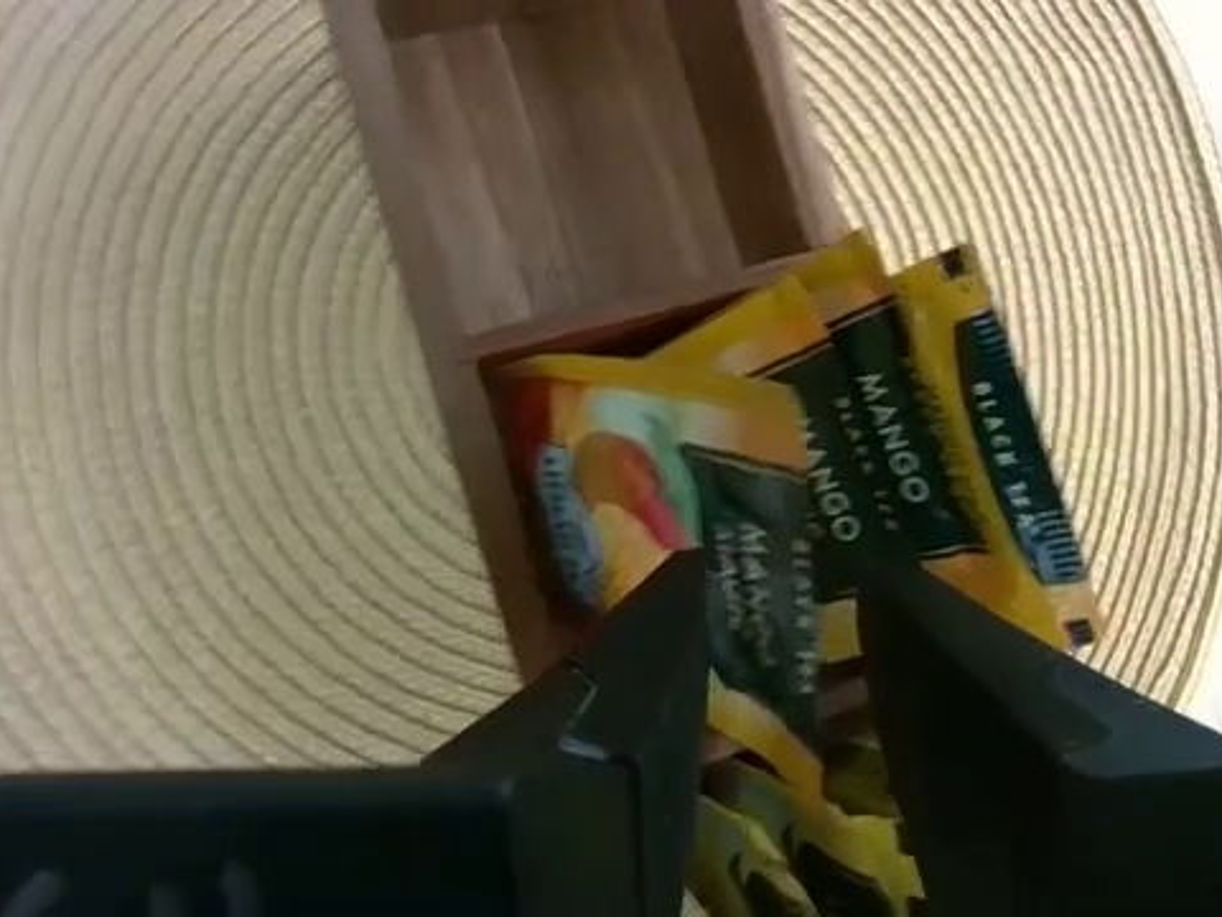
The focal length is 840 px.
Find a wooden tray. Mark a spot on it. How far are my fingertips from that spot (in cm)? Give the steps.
Where the fingertips would meet: at (804, 599), depth ≈ 10.9 cm
Wooden tray: at (591, 151), depth ≈ 18.4 cm
Ahead = object depth - fingertip depth = 18.4 - 10.9 = 7.5 cm
Right of the fingertips ≈ -4.0 cm
Down from the fingertips ≈ -8.6 cm
Straight-line distance = sqrt(ahead^2 + right^2 + down^2) = sqrt(7.5^2 + (-4.0)^2 + (-8.6)^2) = 12.1 cm
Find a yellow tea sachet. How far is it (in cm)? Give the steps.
Position in the image: (961, 340)
Edge pixels: (953, 470), (1040, 440)
Size in the image = sqrt((1040 - 953)^2 + (470 - 440)^2) = 92 px
Physical size ≈ 1.4 cm
Depth = focal length * physical size / size in the image = 840 * 1.4 / 92 = 12.8 cm
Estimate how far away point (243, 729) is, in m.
0.169
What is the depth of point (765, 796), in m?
0.126
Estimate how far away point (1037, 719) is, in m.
0.065
